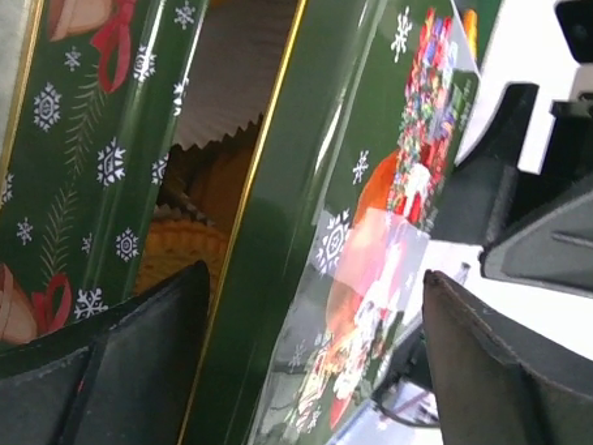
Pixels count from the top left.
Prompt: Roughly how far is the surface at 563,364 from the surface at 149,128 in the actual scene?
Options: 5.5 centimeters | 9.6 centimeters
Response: 9.6 centimeters

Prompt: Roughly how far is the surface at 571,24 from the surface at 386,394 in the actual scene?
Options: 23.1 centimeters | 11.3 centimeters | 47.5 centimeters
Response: 47.5 centimeters

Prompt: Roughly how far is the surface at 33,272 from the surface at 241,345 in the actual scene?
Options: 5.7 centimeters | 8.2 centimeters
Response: 5.7 centimeters

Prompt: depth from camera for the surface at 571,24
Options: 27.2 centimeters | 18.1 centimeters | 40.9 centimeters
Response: 27.2 centimeters

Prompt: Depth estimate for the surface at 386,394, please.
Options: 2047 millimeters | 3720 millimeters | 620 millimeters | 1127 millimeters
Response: 620 millimeters

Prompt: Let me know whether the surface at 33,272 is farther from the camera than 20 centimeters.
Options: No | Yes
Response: No

